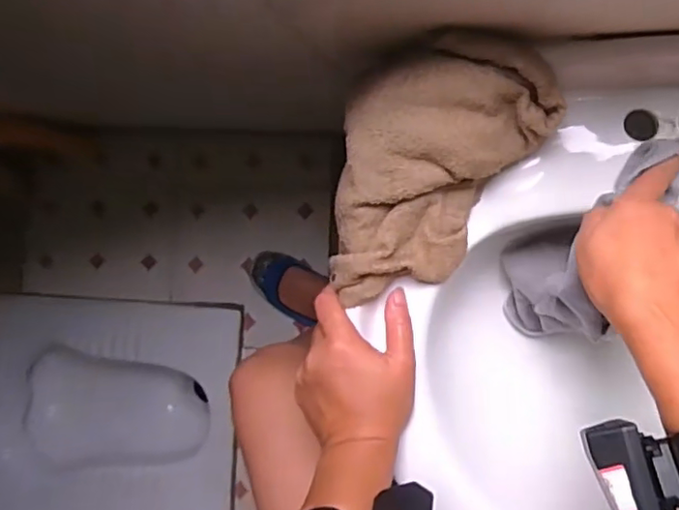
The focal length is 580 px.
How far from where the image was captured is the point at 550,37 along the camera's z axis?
38.4 centimetres

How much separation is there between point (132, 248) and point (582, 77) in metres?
0.981

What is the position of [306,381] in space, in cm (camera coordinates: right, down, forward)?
(-2.0, 9.1, 46.5)

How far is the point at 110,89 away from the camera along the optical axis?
45.71 inches

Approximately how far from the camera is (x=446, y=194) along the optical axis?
0.441 metres

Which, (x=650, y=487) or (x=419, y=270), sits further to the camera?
(x=419, y=270)

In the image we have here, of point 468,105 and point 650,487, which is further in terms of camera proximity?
point 468,105

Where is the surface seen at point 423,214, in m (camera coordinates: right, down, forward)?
(0.066, -0.032, 0.443)

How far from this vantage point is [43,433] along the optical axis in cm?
132.9

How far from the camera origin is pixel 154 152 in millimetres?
1173

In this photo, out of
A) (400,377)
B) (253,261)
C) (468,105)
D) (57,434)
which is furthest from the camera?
(57,434)

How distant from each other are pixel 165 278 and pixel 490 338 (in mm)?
786

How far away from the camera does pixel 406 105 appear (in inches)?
16.21

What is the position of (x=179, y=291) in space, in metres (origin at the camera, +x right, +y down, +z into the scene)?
(-0.285, 0.058, 1.176)

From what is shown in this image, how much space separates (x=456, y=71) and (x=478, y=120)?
0.135 ft

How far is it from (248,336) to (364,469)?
2.479 ft

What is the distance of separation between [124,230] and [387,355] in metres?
0.887

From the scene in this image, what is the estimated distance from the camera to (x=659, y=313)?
32.9cm

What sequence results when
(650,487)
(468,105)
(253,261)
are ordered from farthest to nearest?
(253,261), (468,105), (650,487)

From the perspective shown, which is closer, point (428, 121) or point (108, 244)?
point (428, 121)

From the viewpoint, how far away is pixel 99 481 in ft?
4.406

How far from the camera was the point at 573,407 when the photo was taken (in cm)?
52.1

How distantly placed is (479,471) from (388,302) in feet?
0.520
